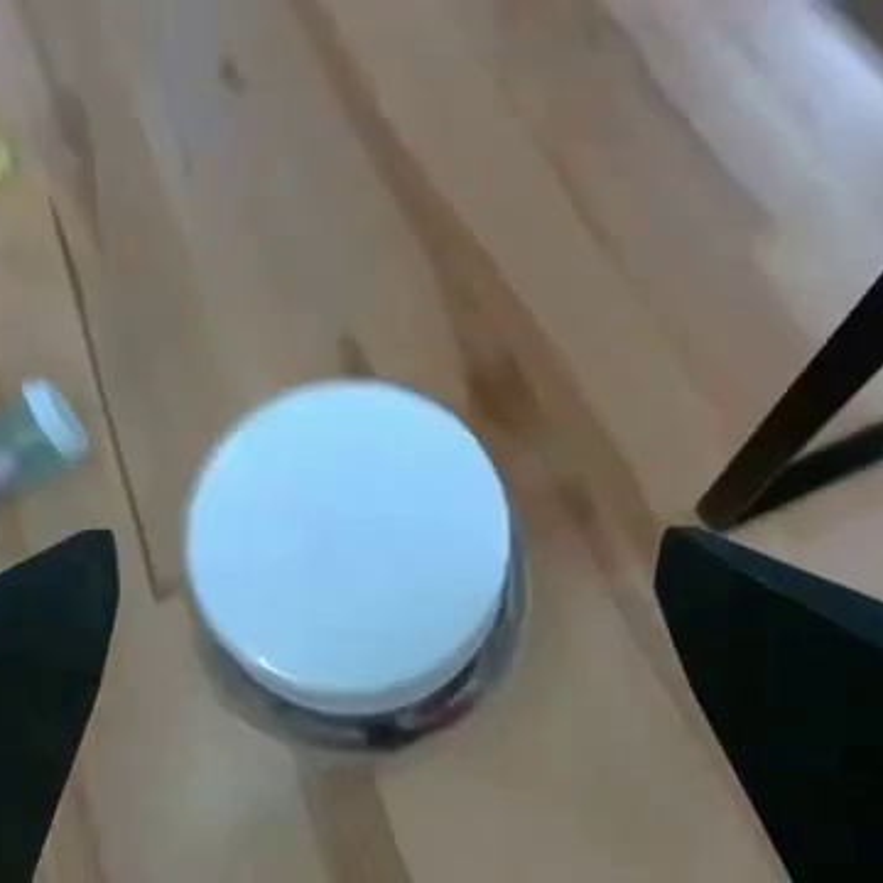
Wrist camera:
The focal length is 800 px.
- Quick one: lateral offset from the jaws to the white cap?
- 0.8 cm left
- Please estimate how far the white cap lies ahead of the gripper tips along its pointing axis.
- 1.8 cm
